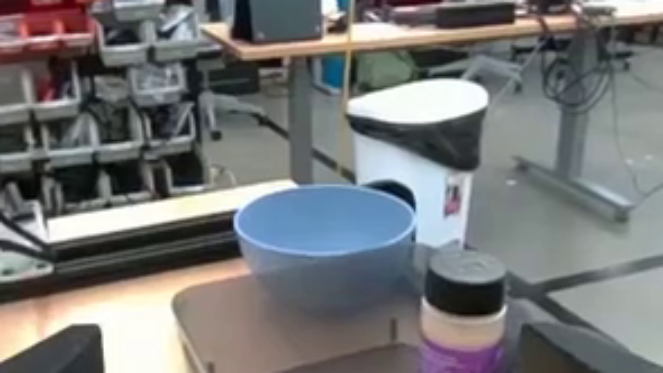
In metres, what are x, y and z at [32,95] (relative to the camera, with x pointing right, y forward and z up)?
(-0.894, 2.082, 0.273)

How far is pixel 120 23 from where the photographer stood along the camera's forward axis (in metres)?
2.125

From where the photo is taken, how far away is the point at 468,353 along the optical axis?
42.0 cm

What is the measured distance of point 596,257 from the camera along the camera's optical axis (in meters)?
2.626

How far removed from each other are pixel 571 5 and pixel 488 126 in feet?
4.615

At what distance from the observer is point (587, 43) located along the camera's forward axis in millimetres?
2837

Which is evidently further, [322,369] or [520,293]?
[520,293]

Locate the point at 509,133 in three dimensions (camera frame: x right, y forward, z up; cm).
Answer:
(89.6, 390.9, 26.6)

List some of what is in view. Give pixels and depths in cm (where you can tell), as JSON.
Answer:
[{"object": "purple-labelled jar", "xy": [461, 317], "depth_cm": 41.4}, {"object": "blue bowl", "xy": [324, 246]}]

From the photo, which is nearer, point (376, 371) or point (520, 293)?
point (376, 371)

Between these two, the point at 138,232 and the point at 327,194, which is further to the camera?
the point at 138,232

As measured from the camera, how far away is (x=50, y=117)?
2119 mm

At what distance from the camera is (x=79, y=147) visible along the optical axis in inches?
85.43

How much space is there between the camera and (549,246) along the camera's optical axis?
8.938 feet

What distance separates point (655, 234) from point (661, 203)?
31.9 cm

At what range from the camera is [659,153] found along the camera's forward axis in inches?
143.52

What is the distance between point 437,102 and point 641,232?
3.426 ft

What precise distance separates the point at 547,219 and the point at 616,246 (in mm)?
297
